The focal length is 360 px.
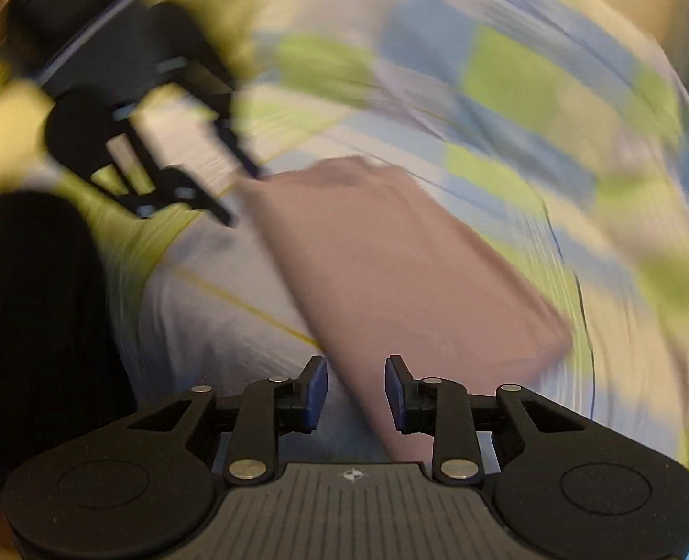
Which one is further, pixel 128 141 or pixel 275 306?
pixel 275 306

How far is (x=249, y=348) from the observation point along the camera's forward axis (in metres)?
0.213

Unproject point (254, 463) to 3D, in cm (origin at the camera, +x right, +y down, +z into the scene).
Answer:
(-1.7, 3.4, 5.8)

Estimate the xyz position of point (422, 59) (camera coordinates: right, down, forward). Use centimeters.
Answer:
(13.2, -38.1, 52.1)

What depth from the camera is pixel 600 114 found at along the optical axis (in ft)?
1.671

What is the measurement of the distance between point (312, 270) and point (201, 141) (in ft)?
0.779

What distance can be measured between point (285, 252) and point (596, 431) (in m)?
0.227

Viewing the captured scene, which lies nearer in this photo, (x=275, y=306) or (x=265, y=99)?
(x=275, y=306)

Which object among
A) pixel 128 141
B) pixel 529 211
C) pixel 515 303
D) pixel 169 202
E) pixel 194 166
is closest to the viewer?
pixel 128 141

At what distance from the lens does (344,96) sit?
1.923ft

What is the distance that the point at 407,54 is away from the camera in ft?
1.706

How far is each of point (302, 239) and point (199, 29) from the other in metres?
0.167

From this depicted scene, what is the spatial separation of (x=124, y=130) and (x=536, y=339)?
0.306 meters

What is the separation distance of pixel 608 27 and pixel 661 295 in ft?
1.720

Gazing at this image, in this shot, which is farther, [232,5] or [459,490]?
[232,5]

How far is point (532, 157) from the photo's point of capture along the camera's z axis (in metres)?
0.594

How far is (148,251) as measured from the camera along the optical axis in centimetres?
22.9

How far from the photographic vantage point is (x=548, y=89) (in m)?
0.512

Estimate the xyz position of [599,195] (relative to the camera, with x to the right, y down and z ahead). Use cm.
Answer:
(51.9, -17.5, 58.0)

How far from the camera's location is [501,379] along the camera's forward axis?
0.219 metres

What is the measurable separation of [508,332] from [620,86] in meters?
0.633

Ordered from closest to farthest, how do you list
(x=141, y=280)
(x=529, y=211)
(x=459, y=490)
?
(x=459, y=490), (x=141, y=280), (x=529, y=211)

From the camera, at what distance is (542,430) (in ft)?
0.236
